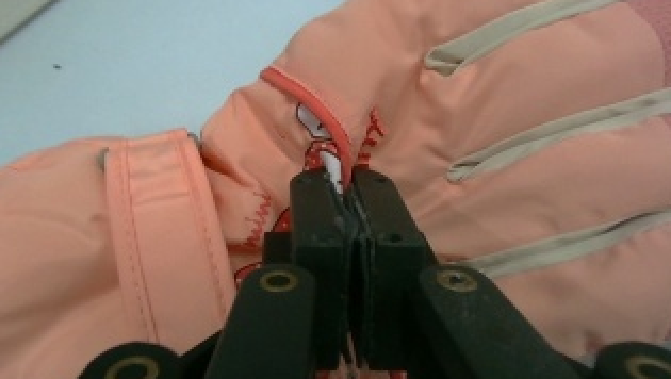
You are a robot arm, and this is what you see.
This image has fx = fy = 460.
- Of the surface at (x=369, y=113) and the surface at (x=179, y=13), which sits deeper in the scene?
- the surface at (x=179, y=13)
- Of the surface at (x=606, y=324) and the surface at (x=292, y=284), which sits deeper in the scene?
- the surface at (x=606, y=324)
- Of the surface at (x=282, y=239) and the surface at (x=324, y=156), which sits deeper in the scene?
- the surface at (x=324, y=156)
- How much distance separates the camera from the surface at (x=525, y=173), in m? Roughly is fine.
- about 0.12 meters
